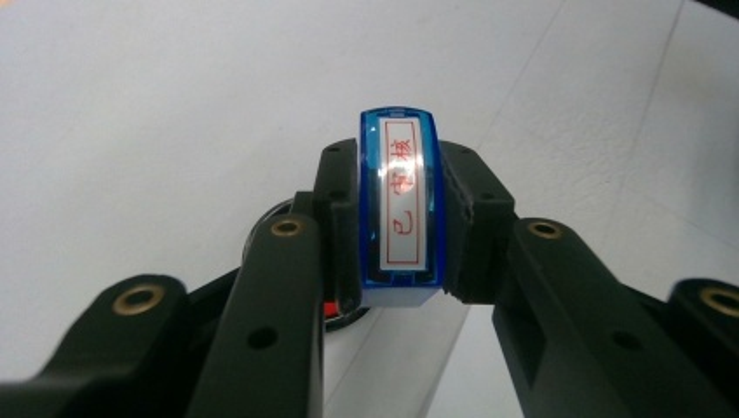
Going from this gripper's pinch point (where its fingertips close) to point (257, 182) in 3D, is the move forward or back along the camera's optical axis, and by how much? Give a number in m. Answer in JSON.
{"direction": "forward", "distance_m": 0.100}

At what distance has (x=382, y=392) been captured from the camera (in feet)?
0.56

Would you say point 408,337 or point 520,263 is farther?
point 408,337

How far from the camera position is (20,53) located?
22.3cm

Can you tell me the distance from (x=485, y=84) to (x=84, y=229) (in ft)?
0.84

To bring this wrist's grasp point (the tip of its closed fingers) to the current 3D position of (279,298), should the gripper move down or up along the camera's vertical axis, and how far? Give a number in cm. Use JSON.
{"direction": "down", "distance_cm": 1.8}

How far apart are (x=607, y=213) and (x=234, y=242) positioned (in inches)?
8.63

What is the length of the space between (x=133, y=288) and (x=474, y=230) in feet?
0.21

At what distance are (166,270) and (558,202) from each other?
8.70 inches

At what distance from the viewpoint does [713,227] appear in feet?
0.79

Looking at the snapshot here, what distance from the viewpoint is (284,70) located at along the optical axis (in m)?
0.25

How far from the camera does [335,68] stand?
25.3 centimetres

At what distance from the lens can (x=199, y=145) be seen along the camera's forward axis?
21.3 centimetres

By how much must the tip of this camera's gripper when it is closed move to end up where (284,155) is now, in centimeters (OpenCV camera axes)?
(-5.3, -2.6, 11.0)

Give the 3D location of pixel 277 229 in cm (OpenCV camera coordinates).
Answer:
(-1.9, 0.4, 7.8)

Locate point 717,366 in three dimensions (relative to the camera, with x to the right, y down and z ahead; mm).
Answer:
(50, 23, 54)

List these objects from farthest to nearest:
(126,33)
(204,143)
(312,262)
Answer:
(126,33), (204,143), (312,262)

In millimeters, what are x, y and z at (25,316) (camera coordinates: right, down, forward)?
(-150, 47, 164)

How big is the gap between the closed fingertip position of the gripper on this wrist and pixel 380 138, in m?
0.02

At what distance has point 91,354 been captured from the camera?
48 millimetres

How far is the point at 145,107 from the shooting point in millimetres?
219

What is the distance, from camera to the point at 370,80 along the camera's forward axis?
0.25m

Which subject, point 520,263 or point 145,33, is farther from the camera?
point 145,33

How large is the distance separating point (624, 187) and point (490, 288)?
0.21 metres

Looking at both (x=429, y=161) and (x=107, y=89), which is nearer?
(x=429, y=161)

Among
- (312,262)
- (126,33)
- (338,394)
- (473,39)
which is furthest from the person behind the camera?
(473,39)

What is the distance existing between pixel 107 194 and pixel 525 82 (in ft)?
0.90
